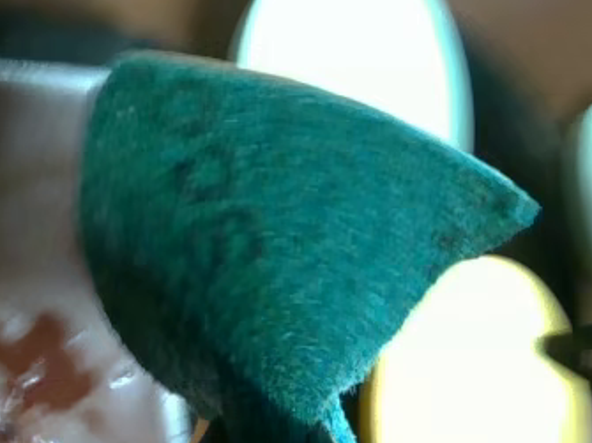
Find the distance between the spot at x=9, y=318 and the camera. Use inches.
7.9 inches.
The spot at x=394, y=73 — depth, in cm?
I'd estimate 33.7 centimeters.
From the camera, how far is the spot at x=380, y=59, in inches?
Its depth is about 12.9 inches.
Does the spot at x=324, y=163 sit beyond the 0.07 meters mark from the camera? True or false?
True
